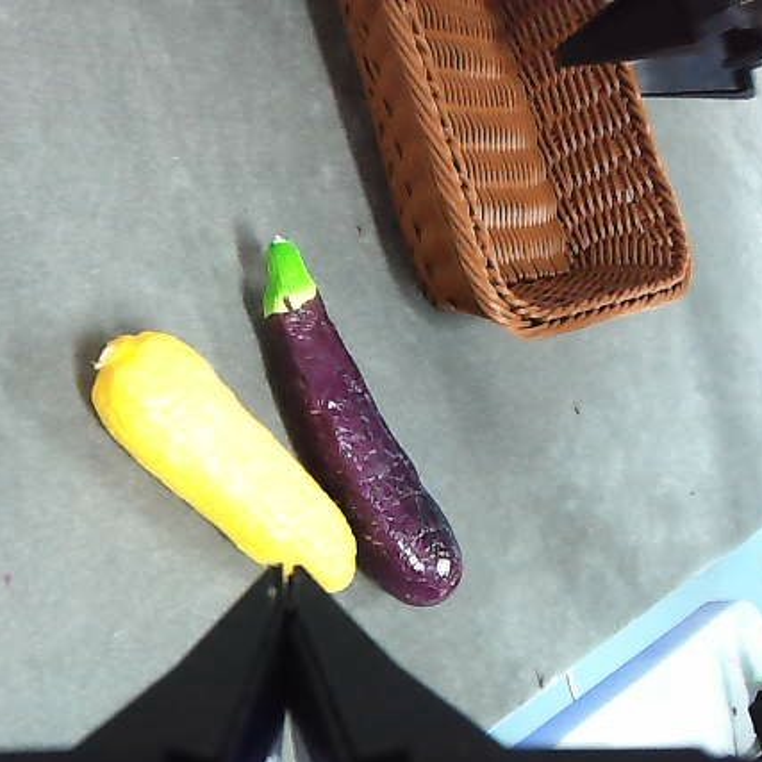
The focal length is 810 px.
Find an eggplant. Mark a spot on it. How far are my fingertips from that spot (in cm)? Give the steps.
Where the fingertips would meet: pixel (284, 593), depth ≈ 13.3 cm
Eggplant: pixel (345, 441), depth ≈ 34.0 cm
Ahead = object depth − fingertip depth = 34.0 − 13.3 = 20.7 cm
Right of the fingertips ≈ 2.6 cm
Down from the fingertips ≈ -2.2 cm
Distance = √(ahead² + right² + down²) = √(20.7² + 2.6² + (-2.2)²) = 21.0 cm
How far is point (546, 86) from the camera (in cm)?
50.2
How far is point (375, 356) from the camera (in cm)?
39.8
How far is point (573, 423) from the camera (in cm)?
48.0
